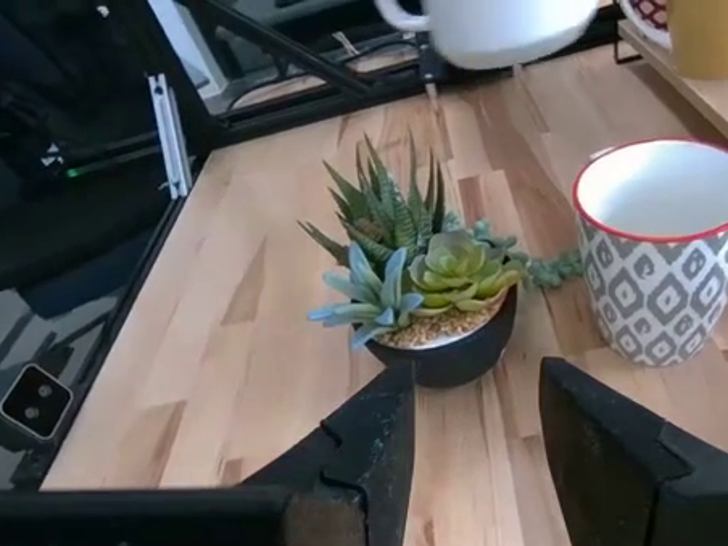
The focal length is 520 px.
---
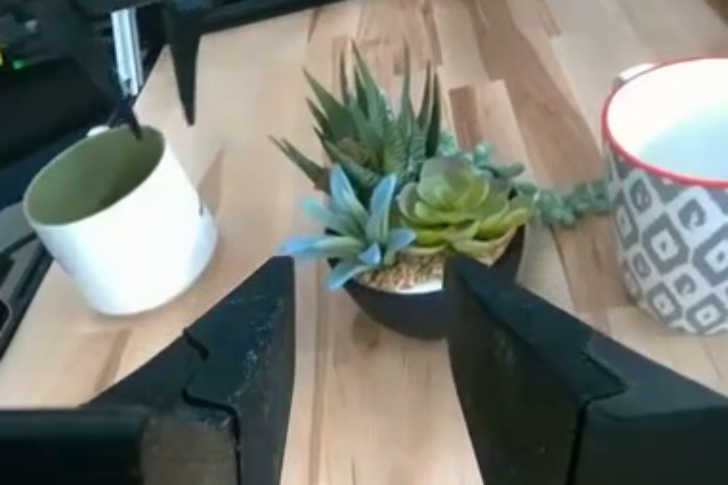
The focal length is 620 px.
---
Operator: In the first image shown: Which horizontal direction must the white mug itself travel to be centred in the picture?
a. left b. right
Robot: a
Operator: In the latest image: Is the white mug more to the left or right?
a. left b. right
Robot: a
